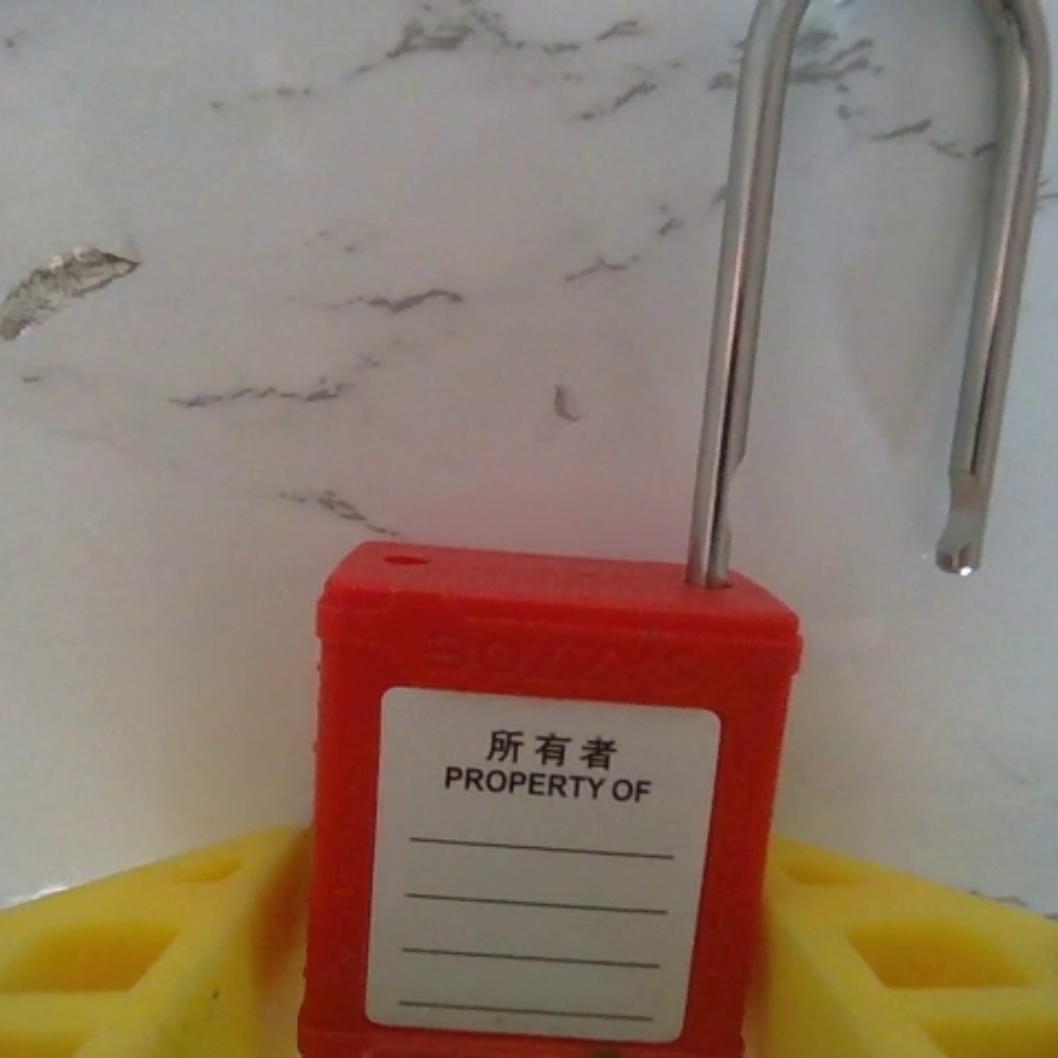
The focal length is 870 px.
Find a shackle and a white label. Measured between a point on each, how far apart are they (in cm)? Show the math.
Shackle: pixel (977, 380), depth ≈ 8.3 cm
White label: pixel (541, 825), depth ≈ 6.9 cm
Gap in the image plane ≈ 5.7 cm
Depth gap = 8.3 - 6.9 = 1.4 cm
Total distance = √(gap in the image plane² + depth gap²) = √(5.7² + 1.4²) = 5.9 cm
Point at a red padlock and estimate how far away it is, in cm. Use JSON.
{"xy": [549, 732], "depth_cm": 6.7}
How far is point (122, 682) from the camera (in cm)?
8.9
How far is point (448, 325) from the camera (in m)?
0.08
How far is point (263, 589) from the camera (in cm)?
8.7
